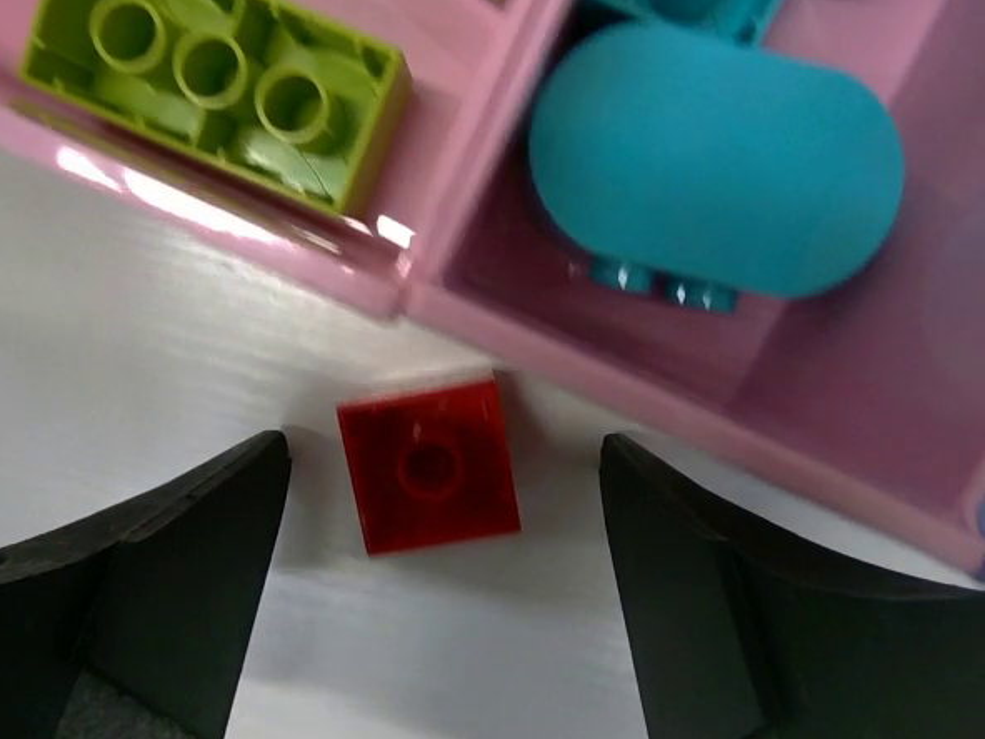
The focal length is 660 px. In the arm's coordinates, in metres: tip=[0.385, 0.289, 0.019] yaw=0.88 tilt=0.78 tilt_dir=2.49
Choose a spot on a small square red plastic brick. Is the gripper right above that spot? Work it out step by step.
Small square red plastic brick: pixel (427, 469)
Where the gripper would land: (440, 449)
Offset right in the image ≈ -0.001 m
Offset up in the image ≈ 0.000 m
Image right, in the arm's axes = (cos(yaw), sin(yaw)) = (cos(0.88), sin(0.88)) = (0.637, 0.771)
Image up, in the arm's axes = (-sin(yaw), cos(yaw)) = (-0.771, 0.637)
Move = offset right * image right + offset up * image up = -0.001 * (0.637, 0.771) + 0.000 * (-0.771, 0.637) = (-0.001, -0.001) m
New position = tip + move = (0.385, 0.289) + (-0.001, -0.001) = (0.384, 0.288) m
Distance to move = sqrt((-0.001)^2 + (-0.001)^2) = 0.001 m
Lined up (within 0.02 m)? 0.001 < 0.02, so yes
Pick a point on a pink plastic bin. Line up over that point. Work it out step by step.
Pink plastic bin: pixel (785, 404)
Where the gripper would land: (440, 449)
Offset right in the image ≈ 0.067 m
Offset up in the image ≈ 0.014 m
Image right, in the arm's axes = (cos(yaw), sin(yaw)) = (cos(0.88), sin(0.88)) = (0.637, 0.771)
Image up, in the arm's axes = (-sin(yaw), cos(yaw)) = (-0.771, 0.637)
Move = offset right * image right + offset up * image up = 0.067 * (0.637, 0.771) + 0.014 * (-0.771, 0.637) = (0.032, 0.061) m
New position = tip + move = (0.385, 0.289) + (0.032, 0.061) = (0.417, 0.350) m
Distance to move = sqrt(0.032^2 + 0.061^2) = 0.069 m
Already lined up (within 0.02 m)? 0.069 >= 0.02, so no
